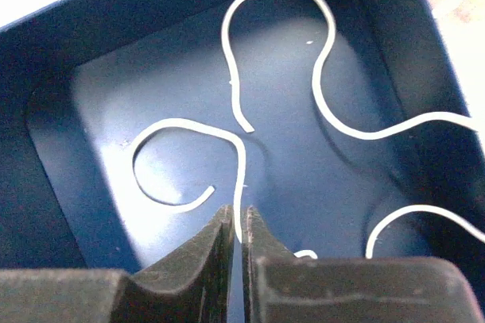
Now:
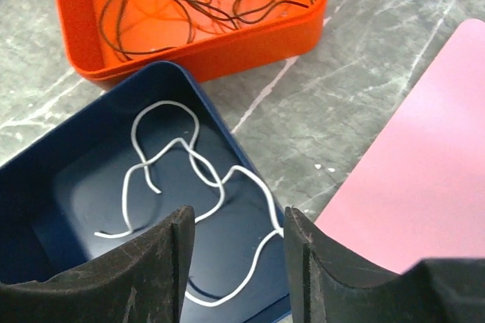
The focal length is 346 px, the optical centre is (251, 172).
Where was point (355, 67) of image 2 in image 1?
out of view
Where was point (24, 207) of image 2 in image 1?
[23, 109]
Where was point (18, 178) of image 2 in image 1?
[25, 58]
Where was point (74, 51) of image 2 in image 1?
out of view
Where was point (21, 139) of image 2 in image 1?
out of view
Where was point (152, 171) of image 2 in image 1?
[244, 93]
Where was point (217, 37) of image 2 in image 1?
out of view
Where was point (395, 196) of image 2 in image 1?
out of view
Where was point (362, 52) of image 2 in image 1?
out of view
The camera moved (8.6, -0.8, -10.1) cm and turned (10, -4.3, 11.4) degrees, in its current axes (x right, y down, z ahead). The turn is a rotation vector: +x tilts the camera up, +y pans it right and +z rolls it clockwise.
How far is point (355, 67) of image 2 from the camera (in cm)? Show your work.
Same point in image 1: out of view, so can't triangulate
Estimated depth ≈ 27.1 cm
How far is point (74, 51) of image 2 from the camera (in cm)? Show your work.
Same point in image 1: out of view, so can't triangulate
Estimated depth ≈ 24.3 cm
